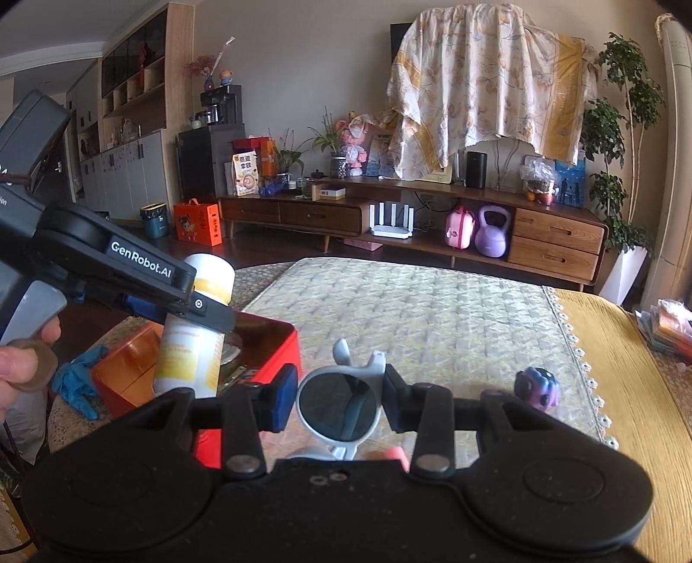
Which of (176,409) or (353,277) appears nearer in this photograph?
(176,409)

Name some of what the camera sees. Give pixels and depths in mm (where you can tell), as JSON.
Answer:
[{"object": "red tray", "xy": [286, 351], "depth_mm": 324}, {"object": "yellow cloth", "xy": [627, 368]}, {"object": "wooden TV cabinet", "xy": [411, 221], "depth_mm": 1786}]

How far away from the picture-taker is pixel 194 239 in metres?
2.309

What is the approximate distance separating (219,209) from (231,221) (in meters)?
0.129

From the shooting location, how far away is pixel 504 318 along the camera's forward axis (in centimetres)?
46.2

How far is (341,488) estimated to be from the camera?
0.163ft

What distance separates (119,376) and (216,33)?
296.3 centimetres

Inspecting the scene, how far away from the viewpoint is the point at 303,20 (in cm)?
163.0

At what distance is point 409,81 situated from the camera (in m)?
1.468

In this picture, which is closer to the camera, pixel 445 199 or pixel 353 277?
pixel 353 277

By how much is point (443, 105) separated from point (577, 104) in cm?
76.6

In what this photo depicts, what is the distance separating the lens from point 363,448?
275 millimetres

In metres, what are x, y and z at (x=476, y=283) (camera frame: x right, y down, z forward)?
(0.259, -0.023, 0.571)

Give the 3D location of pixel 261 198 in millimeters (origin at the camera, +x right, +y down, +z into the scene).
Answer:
(-517, -643, 2046)

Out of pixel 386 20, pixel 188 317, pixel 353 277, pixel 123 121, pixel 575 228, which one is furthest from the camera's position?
pixel 123 121

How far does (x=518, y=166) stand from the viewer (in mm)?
1542

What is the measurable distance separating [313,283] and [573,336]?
0.451 m

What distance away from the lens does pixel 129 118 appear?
2.708 m
